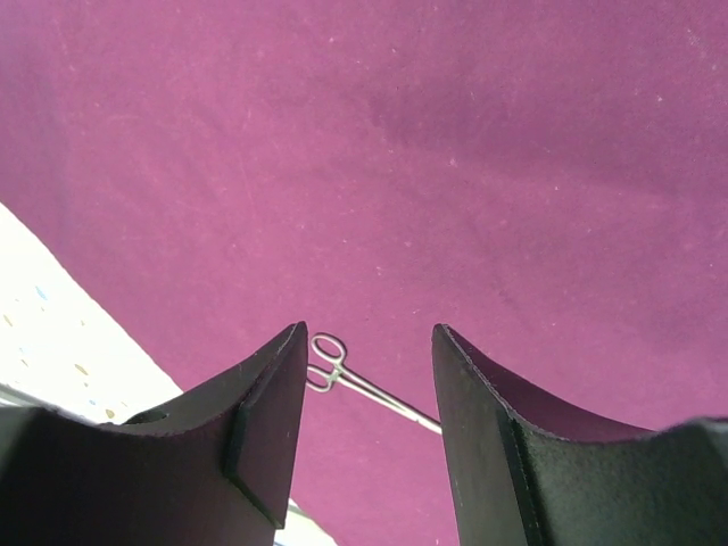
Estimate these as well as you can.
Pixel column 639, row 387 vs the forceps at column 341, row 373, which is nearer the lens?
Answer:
pixel column 639, row 387
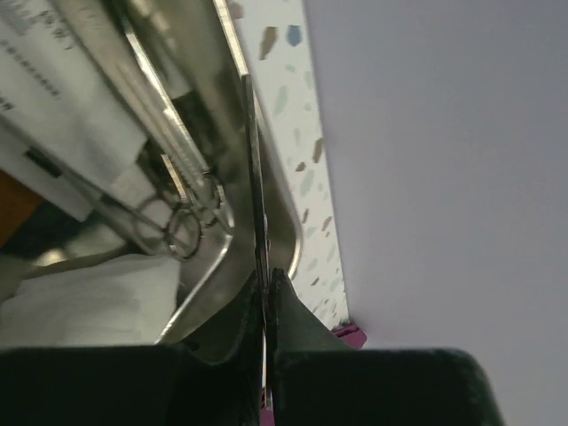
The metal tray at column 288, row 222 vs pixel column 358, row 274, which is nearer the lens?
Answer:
the metal tray at column 288, row 222
